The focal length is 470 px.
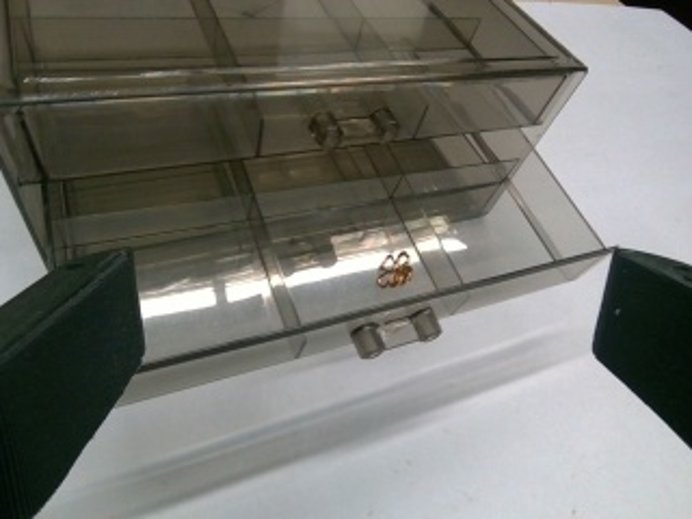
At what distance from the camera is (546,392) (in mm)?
234

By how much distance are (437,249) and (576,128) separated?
201 millimetres

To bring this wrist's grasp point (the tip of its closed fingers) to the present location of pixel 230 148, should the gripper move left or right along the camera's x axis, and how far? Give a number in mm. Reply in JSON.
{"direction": "left", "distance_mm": 50}

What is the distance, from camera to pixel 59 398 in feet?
0.213

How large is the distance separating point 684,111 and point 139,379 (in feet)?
1.712

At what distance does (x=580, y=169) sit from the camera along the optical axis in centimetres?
34.8

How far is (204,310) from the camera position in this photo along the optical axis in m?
0.213

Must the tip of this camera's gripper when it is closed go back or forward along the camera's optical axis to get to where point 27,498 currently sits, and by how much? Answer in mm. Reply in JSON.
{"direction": "back", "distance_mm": 54}

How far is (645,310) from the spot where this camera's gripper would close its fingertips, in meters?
0.055

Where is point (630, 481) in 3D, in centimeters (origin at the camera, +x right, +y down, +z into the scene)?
(13.1, 10.2, 21.6)

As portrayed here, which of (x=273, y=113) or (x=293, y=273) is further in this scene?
(x=293, y=273)

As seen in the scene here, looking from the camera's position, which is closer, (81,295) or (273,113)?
(81,295)

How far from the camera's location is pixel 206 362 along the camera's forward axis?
0.470ft

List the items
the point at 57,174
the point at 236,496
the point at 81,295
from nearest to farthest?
the point at 81,295 → the point at 57,174 → the point at 236,496

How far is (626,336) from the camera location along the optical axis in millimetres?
88

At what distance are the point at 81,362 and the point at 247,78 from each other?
0.114m

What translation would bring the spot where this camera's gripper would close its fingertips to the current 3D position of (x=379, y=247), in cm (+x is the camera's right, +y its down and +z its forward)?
(1.1, -1.4, 14.3)

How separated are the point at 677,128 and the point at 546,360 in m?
0.313

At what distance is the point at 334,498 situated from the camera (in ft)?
0.599

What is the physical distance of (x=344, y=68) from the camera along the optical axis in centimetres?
17.2

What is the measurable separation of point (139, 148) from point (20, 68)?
4.3 cm

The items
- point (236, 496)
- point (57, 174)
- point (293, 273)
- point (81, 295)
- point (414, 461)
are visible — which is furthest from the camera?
point (293, 273)

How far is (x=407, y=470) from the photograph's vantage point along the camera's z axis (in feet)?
0.641

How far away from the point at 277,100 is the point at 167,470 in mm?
142

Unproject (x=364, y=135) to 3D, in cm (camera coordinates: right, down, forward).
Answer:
(0.7, -4.8, 18.3)

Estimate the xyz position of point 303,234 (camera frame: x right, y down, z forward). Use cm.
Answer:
(-2.1, -1.2, 22.6)

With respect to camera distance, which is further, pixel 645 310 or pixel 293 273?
pixel 293 273
